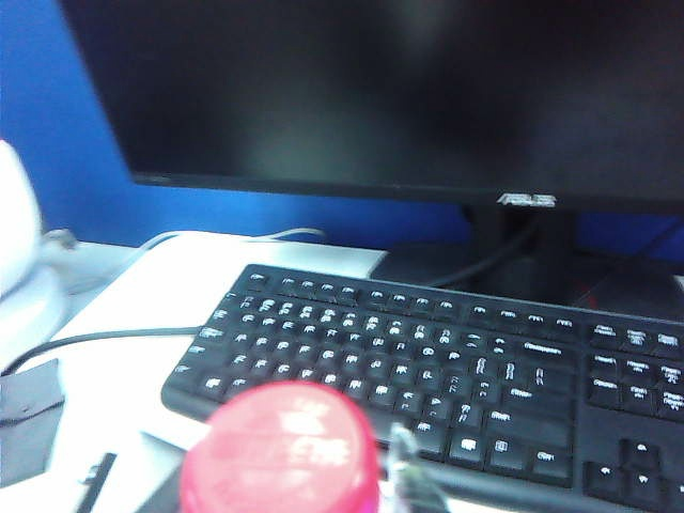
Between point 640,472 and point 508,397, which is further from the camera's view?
point 508,397

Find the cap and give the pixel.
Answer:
[280,448]

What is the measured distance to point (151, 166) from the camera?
0.379 m

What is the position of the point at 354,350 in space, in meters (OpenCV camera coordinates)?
(0.005, 0.071, 0.363)

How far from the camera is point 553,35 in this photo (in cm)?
24.2

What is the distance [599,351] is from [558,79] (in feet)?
0.604

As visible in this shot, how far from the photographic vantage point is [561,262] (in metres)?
0.368

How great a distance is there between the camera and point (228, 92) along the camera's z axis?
319 millimetres

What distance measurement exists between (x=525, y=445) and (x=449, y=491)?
0.175ft

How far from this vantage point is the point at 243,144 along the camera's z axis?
34.1 centimetres

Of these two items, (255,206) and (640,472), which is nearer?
(640,472)

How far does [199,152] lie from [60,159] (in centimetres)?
34.3

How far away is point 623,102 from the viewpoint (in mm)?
252

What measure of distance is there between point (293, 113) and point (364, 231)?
0.217m

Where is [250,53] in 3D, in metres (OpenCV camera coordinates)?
(-0.060, -0.123, 0.298)

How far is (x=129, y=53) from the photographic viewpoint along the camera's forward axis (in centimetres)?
32.4

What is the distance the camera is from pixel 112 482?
32.5 centimetres

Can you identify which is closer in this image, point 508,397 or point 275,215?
point 508,397
